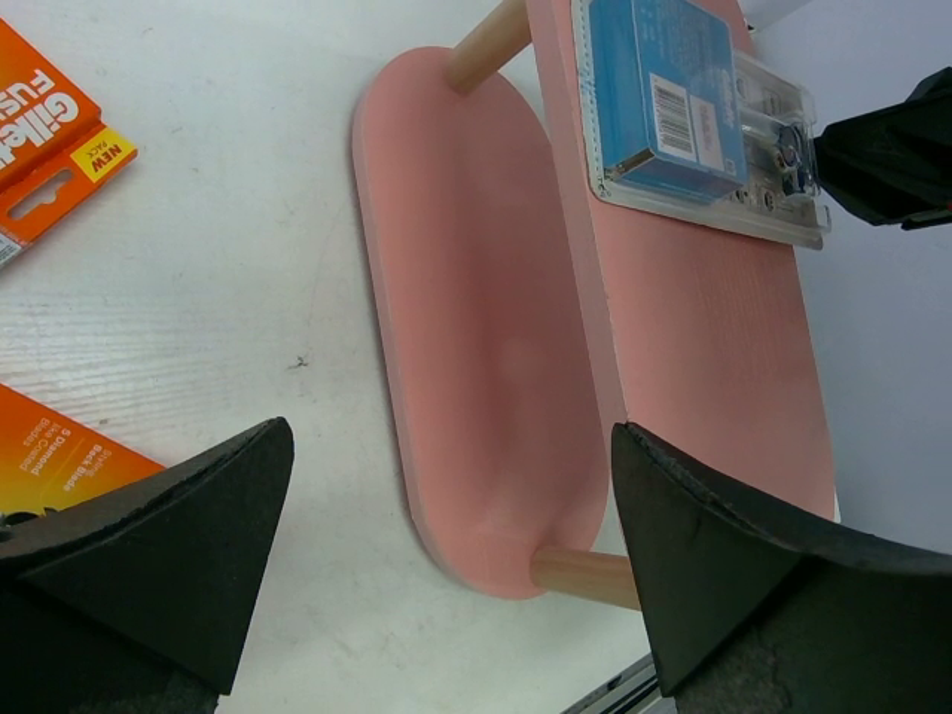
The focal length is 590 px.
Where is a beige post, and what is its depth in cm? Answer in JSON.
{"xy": [500, 36], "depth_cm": 37.4}
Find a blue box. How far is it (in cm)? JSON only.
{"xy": [662, 52], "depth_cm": 24.6}
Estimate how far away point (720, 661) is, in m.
0.085
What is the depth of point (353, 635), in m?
0.352
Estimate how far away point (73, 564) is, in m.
0.068
